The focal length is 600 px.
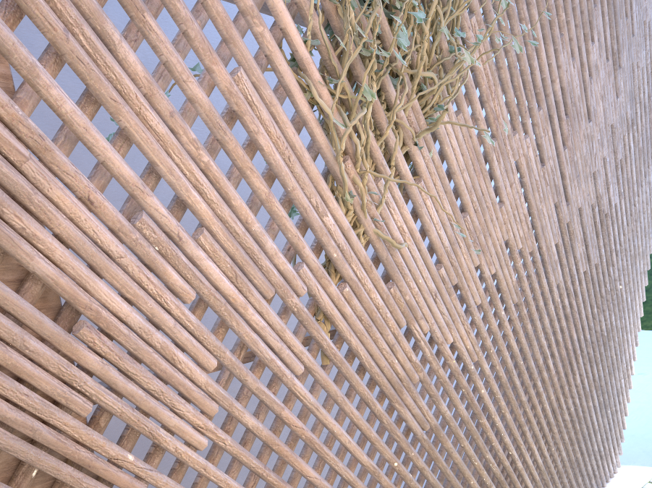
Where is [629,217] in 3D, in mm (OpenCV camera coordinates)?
(1875, -136, 4055)

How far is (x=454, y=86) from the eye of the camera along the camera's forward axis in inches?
83.9

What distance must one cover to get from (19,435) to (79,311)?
0.83ft

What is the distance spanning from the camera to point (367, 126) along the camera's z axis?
1734 mm

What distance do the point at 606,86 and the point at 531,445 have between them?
176cm

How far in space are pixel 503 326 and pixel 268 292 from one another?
1.47 meters

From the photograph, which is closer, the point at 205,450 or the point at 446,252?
the point at 446,252

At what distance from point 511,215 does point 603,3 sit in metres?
1.26

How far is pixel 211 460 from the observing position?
135cm

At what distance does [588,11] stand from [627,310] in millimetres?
2065

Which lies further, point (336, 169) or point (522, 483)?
point (522, 483)

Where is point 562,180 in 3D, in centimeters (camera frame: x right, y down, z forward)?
(109, -26, 308)

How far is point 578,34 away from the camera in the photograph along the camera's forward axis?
10.1 ft

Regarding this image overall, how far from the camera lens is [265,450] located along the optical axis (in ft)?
4.92

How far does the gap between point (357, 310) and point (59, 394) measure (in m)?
0.91

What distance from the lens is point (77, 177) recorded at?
110cm

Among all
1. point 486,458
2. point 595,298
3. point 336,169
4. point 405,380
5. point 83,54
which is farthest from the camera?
point 595,298

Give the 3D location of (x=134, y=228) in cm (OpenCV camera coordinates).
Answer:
(-35, -3, 118)

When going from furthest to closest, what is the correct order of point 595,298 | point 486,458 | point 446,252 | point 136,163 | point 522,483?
1. point 595,298
2. point 522,483
3. point 136,163
4. point 486,458
5. point 446,252

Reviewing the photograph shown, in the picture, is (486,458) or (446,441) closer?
(446,441)

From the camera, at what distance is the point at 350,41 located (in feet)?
5.67

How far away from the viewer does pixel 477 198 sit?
2.34m

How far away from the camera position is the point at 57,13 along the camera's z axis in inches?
44.3
